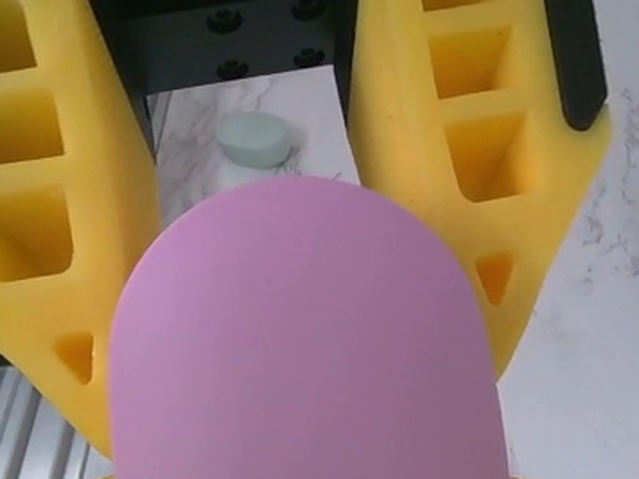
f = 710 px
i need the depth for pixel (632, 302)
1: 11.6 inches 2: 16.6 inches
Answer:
2
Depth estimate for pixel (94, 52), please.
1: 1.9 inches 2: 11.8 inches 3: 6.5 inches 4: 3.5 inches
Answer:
4
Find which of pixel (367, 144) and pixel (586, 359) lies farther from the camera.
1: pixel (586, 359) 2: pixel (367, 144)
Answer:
1
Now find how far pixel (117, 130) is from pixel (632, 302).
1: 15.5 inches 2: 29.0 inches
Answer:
1
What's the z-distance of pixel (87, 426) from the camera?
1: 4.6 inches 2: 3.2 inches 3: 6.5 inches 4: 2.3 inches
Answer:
2
